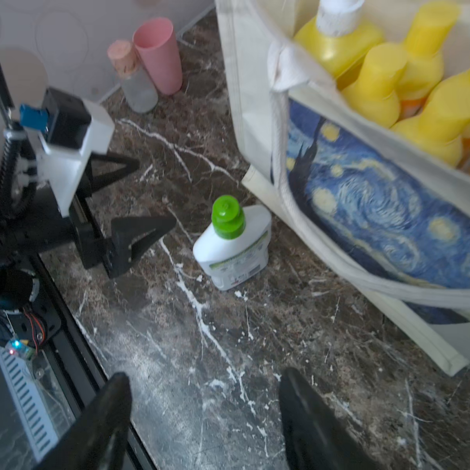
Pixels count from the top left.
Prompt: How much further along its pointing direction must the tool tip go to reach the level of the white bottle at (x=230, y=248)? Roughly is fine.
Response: Roughly 16cm ahead of the tips.

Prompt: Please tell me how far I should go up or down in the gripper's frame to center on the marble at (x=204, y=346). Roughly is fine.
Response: Shift 21cm down.

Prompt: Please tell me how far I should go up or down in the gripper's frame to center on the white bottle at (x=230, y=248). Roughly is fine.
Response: You'd move 4cm down.

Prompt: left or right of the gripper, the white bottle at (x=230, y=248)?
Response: Right, no doubt.

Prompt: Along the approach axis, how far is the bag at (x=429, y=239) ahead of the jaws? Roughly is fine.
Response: 13cm or so.

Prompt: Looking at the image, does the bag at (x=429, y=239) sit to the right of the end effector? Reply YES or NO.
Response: YES

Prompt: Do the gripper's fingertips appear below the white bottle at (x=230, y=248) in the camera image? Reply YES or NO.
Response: YES.

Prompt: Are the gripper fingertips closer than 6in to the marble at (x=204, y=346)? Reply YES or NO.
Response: NO

